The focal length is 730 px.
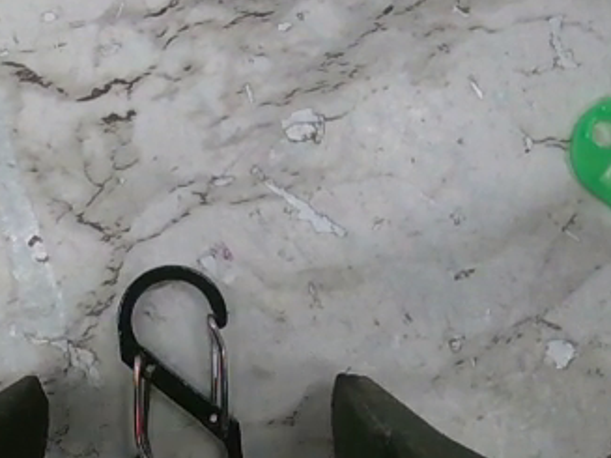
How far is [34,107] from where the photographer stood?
0.150 m

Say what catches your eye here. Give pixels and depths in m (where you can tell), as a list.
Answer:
- small black S-shaped wire clip (178, 389)
- marble counter (369, 30): 0.162 m

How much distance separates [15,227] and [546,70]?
118 millimetres

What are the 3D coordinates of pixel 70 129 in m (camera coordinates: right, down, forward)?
(-0.049, -0.021, 0.151)

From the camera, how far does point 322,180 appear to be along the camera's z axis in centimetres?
15.8

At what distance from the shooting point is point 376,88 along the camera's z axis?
0.161 meters

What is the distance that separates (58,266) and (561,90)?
11.4 cm

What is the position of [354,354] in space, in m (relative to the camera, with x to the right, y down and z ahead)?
(0.010, 0.027, 0.155)

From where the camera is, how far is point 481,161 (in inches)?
6.43

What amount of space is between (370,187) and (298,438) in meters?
0.055

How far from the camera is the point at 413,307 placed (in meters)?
0.158

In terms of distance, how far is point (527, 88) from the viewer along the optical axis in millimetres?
166

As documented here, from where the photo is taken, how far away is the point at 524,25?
167mm

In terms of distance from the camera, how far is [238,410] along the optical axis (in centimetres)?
15.1

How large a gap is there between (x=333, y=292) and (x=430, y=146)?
3.7 cm
